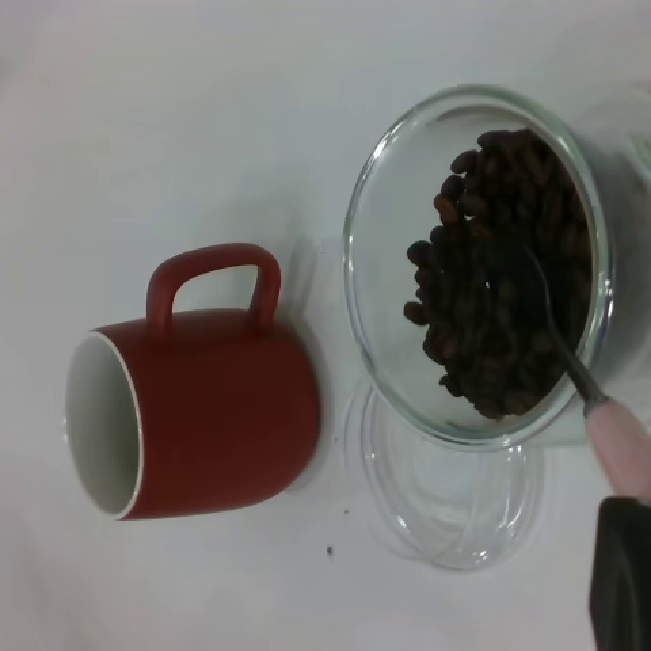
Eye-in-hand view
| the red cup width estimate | 11.0cm. |
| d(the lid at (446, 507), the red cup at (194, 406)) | 10.6cm. |
